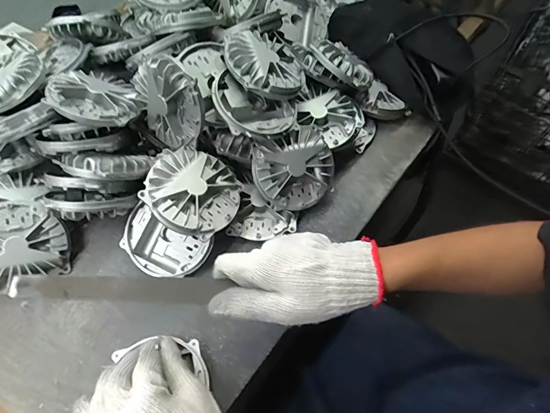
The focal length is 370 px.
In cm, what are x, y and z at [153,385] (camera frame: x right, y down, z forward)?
(-11.1, 16.3, 33.8)

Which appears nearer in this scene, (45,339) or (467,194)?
(45,339)

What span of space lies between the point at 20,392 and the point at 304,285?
341 mm

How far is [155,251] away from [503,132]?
1288 millimetres

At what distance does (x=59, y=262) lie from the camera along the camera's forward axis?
0.460 metres

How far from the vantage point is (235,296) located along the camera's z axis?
329 millimetres

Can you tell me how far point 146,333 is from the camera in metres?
0.441

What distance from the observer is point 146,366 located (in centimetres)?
35.8

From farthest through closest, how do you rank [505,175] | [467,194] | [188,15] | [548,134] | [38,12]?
[467,194] > [505,175] > [548,134] > [38,12] > [188,15]

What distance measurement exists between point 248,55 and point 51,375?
17.02 inches

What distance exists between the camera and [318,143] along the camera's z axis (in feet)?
1.596

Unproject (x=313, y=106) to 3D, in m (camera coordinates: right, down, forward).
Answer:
(0.054, -0.141, 0.522)

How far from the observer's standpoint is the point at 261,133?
0.446 m

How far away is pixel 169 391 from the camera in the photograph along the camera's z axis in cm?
35.6

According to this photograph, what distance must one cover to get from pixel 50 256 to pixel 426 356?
0.515 metres

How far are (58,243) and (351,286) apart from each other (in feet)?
1.188

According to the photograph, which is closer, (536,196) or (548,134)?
(548,134)

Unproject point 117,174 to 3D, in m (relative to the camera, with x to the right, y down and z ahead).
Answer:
(-0.189, -0.039, 0.445)

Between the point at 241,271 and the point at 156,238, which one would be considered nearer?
the point at 241,271

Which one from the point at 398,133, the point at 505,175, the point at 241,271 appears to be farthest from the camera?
the point at 505,175

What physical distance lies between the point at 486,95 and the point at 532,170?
383 millimetres

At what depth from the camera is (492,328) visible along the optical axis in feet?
2.426

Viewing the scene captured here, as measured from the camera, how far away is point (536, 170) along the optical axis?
4.482ft
